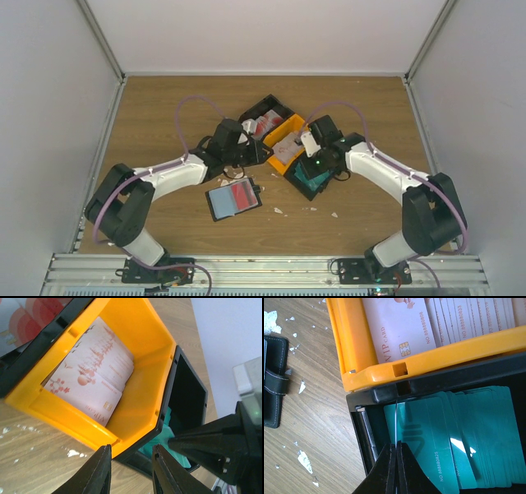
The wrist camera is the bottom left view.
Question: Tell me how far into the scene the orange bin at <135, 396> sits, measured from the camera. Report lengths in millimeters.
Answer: 210 mm.

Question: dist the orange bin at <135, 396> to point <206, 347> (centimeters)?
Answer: 50.2 cm.

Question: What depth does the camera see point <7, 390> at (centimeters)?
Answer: 10.9 cm.

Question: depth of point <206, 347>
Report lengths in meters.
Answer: 0.588 m.

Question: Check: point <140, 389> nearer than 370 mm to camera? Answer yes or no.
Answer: Yes.

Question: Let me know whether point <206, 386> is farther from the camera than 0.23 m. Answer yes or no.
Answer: Yes.

